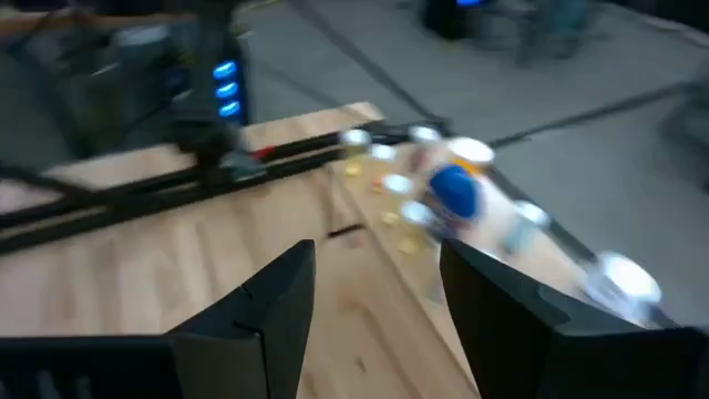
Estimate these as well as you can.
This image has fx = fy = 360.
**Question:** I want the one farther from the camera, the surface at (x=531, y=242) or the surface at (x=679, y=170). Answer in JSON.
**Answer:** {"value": "surface at (x=679, y=170)"}

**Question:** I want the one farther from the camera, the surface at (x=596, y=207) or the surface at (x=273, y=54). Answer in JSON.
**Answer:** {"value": "surface at (x=273, y=54)"}

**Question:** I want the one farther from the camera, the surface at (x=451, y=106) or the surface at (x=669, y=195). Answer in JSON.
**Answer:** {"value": "surface at (x=451, y=106)"}

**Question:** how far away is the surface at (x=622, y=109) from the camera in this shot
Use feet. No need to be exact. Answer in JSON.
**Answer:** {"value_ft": 9}

